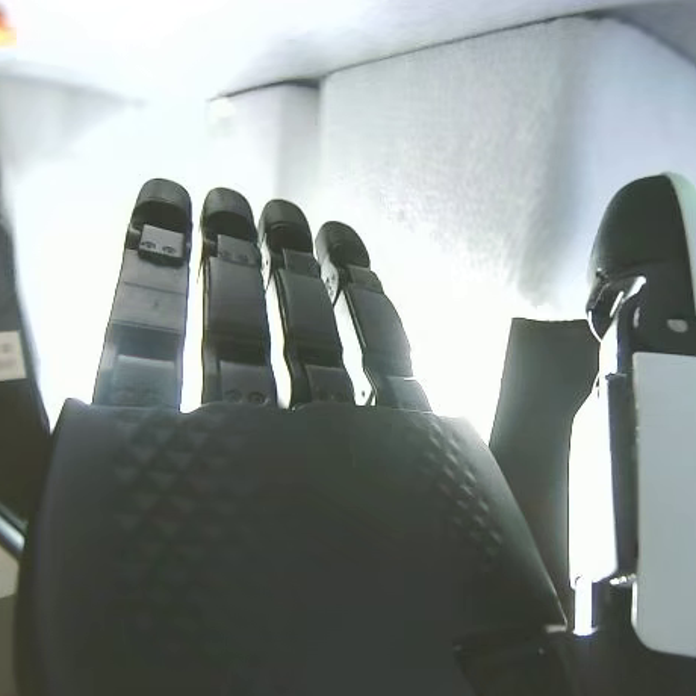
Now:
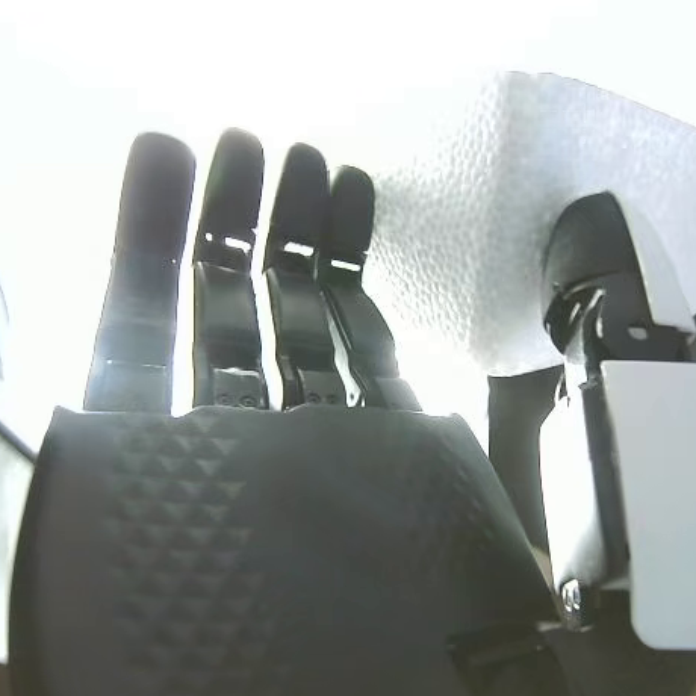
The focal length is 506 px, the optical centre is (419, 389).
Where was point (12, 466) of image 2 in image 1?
hidden
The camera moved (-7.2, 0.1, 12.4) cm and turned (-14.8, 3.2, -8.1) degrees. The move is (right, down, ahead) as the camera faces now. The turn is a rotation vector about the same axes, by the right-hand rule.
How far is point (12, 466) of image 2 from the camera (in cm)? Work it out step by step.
Same point in image 1: hidden, so can't triangulate
Depth ≈ 50.3 cm
